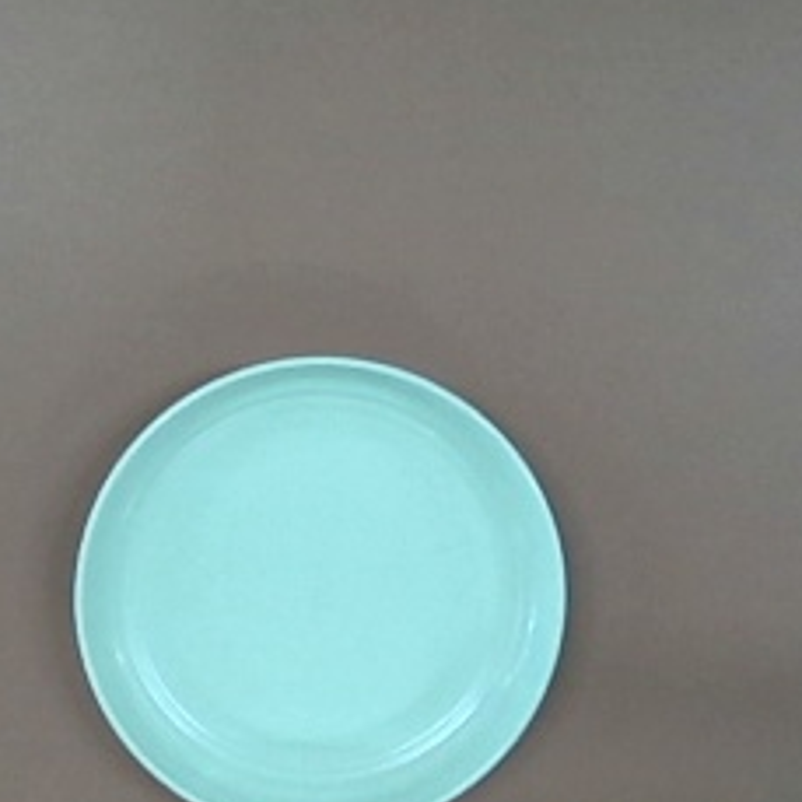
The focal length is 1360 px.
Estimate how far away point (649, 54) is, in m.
0.530
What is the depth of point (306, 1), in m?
0.528
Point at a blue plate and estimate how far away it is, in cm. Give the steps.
Position in the image: (316, 600)
Edges: (75, 597), (565, 597)
Apparent size = 565 − 75 = 490 px
Physical size ≈ 19.9 cm
Distance from the camera = focal length × physical size / apparent size = 1360 × 19.9 / 490 = 55.2 cm
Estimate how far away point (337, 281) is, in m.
0.548
